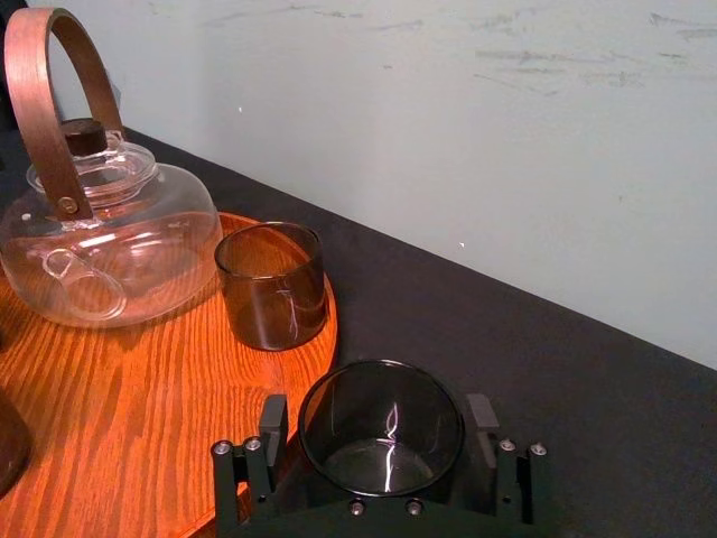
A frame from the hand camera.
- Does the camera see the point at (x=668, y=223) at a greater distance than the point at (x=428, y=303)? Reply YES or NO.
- NO
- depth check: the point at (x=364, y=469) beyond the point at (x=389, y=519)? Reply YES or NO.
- YES
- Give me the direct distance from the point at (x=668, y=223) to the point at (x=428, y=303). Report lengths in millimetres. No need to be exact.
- 157 mm
